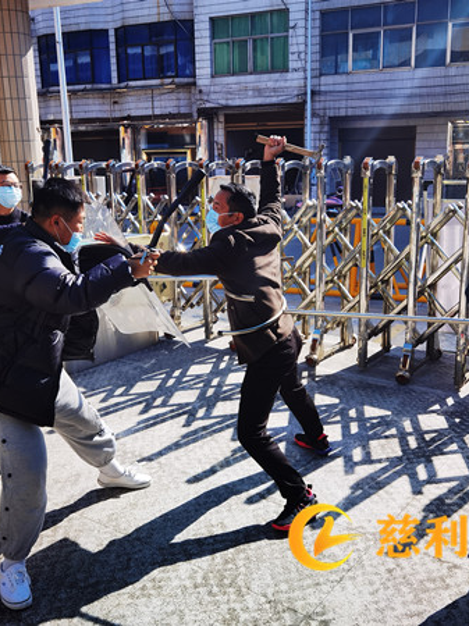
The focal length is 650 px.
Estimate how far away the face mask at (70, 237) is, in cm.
248.7
